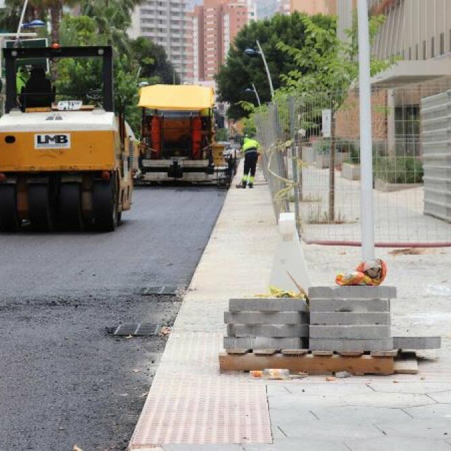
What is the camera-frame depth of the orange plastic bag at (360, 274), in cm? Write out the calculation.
Edge pixels: (336, 275), (386, 274)
Physical span across the line of sight: about 33.5 cm
Apparent span = sqrt((386 - 336)^2 + (275 - 274)^2) = 50 px
Focal length: about 1220 px
Depth = focal length * physical span / apparent span = 1220 * 33.5 / 50 = 817.4 cm
